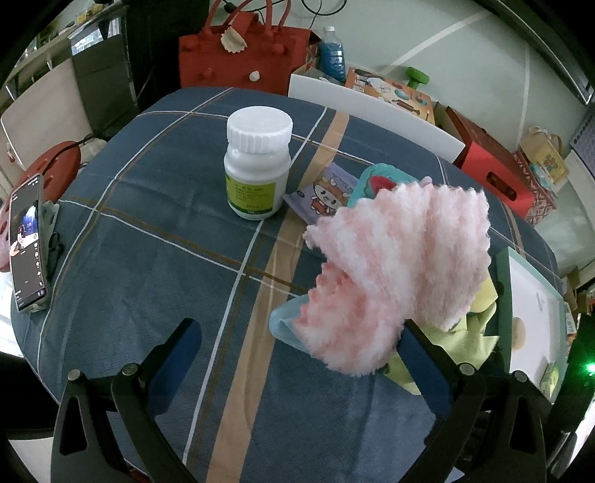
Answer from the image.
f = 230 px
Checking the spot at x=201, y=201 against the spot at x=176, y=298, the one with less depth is the spot at x=176, y=298.
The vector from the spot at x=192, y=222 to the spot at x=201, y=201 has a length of 33 millimetres.
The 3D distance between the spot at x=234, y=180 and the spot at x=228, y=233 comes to 65 millimetres.
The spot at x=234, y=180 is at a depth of 211 millimetres.
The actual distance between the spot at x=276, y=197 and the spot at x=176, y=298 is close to 149 millimetres.
